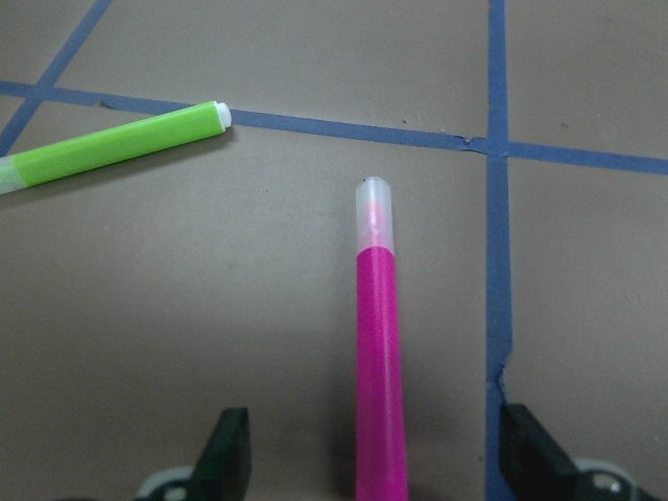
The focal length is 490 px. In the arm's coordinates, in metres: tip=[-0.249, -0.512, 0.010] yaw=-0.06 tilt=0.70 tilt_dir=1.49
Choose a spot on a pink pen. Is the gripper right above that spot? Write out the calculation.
Pink pen: at (381, 440)
Where the gripper would land: (371, 425)
Error right in the image: about 0.003 m
Error up in the image: about -0.006 m
Image right, in the arm's axes = (cos(yaw), sin(yaw)) = (cos(-0.06), sin(-0.06)) = (0.998, -0.060)
Image up, in the arm's axes = (-sin(yaw), cos(yaw)) = (0.060, 0.998)
Move = error right * image right + error up * image up = 0.003 * (0.998, -0.060) + (-0.006) * (0.060, 0.998) = (0.003, -0.006) m
New position = tip + move = (-0.249, -0.512) + (0.003, -0.006) = (-0.246, -0.518) m
Distance to move = sqrt(0.003^2 + (-0.006)^2) = 0.007 m
Lined up (within 0.02 m)? 0.007 < 0.02, so yes
